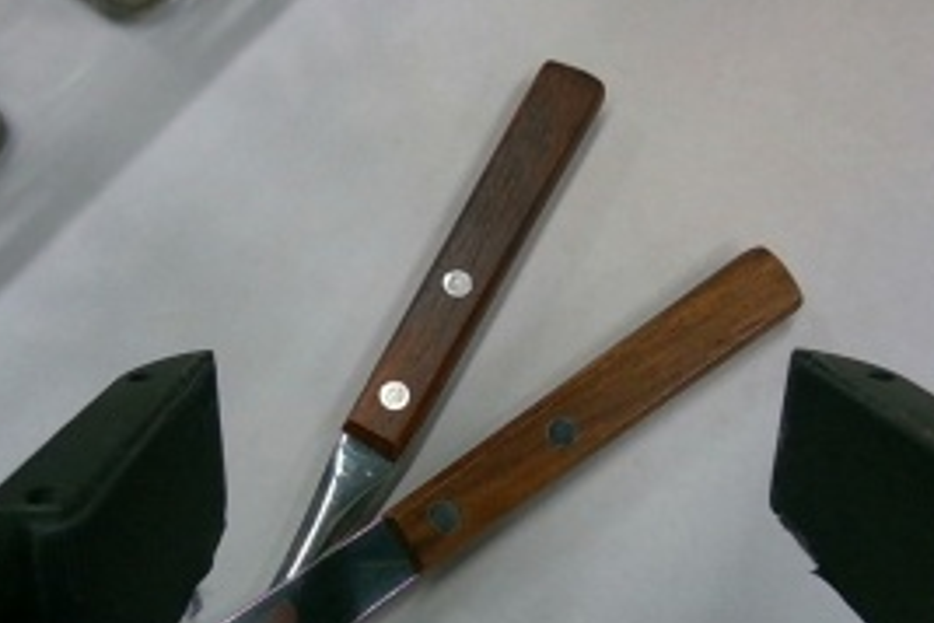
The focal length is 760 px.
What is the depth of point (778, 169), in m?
0.177
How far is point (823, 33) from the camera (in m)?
0.190
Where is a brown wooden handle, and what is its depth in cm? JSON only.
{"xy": [561, 103], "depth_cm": 17.1}
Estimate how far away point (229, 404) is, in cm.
15.7
